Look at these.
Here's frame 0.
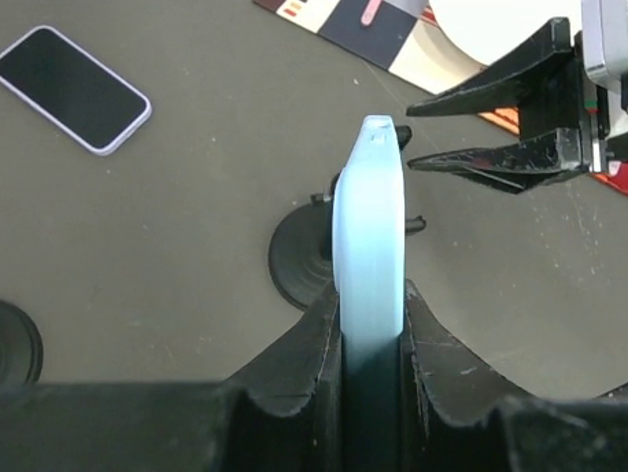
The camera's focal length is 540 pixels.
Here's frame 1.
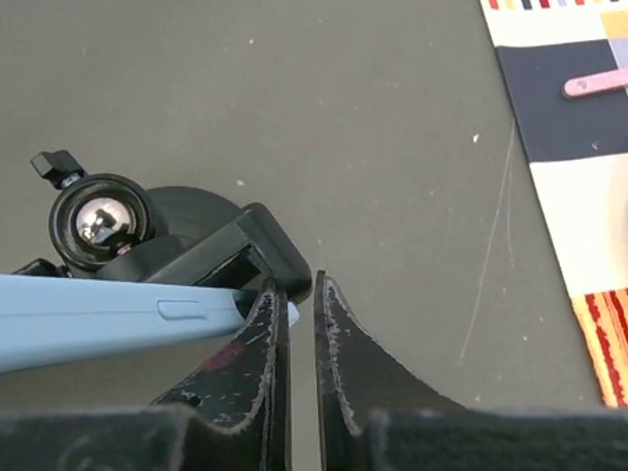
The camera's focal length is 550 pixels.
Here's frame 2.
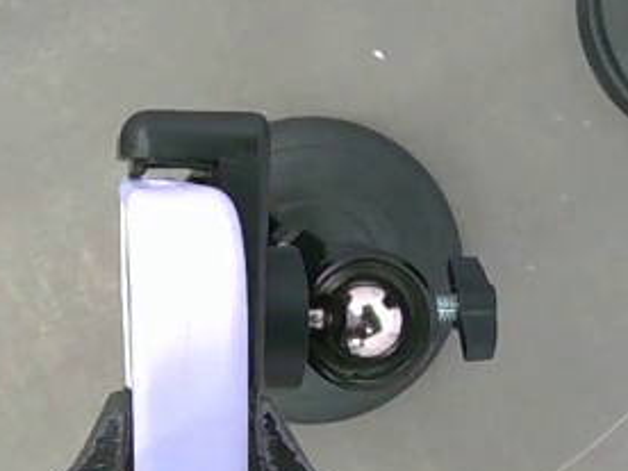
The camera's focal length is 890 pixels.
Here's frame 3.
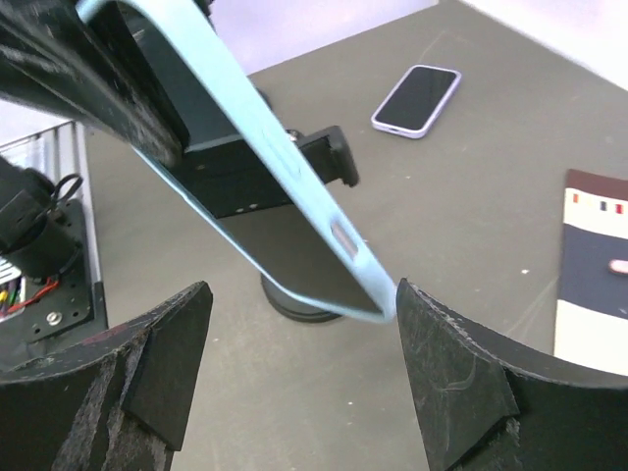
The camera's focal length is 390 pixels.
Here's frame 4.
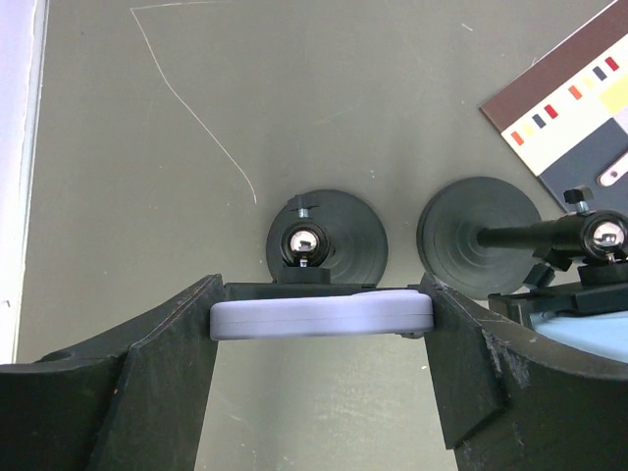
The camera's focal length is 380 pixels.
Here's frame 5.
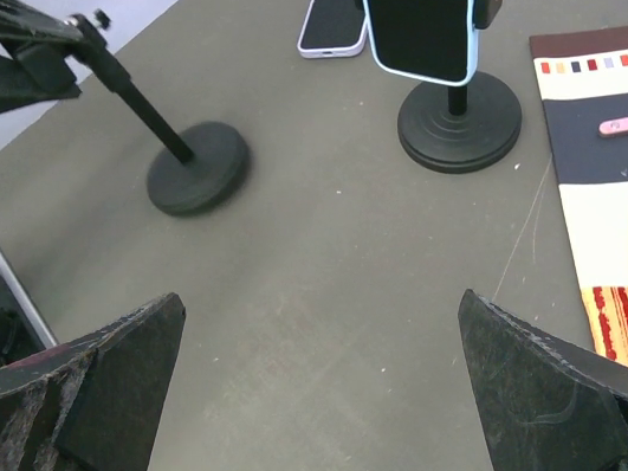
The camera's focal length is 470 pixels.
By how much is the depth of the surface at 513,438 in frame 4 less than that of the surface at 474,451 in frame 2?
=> 26.8 centimetres
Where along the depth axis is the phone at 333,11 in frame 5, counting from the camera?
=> about 53.7 centimetres
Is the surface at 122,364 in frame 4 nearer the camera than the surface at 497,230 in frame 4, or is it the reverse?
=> the surface at 122,364 in frame 4
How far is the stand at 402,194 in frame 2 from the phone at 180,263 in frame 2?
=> about 24.1 centimetres
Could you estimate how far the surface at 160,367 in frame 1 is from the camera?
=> about 31.2 centimetres
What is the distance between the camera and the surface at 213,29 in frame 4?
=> about 38.1 centimetres
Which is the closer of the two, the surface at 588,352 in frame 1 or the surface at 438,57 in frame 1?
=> the surface at 588,352 in frame 1
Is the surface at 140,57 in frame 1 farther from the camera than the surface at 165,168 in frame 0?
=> no
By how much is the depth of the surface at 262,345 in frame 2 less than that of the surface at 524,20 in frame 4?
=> 21.1 centimetres
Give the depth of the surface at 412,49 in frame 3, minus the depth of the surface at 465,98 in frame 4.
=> 27.2 centimetres
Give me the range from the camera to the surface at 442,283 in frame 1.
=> about 33.9 centimetres
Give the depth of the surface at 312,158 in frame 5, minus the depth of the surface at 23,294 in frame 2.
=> 13.3 centimetres
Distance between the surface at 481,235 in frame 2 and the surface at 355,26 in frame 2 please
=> about 9.1 centimetres
